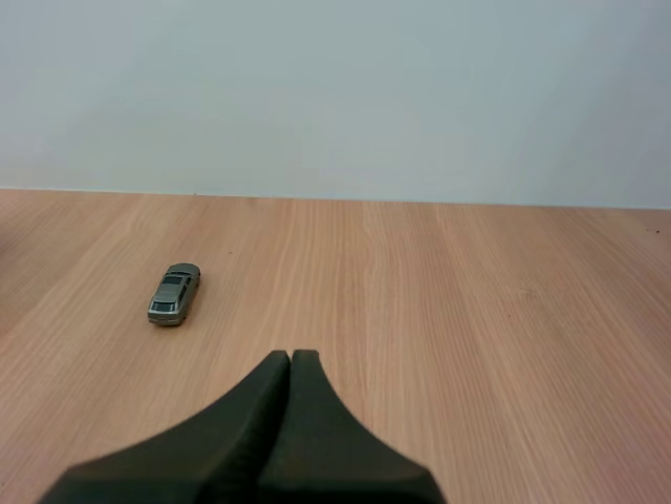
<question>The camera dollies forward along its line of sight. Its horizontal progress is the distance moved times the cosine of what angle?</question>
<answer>about 34°</answer>
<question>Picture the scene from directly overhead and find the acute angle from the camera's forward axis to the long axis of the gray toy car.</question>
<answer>about 1°</answer>
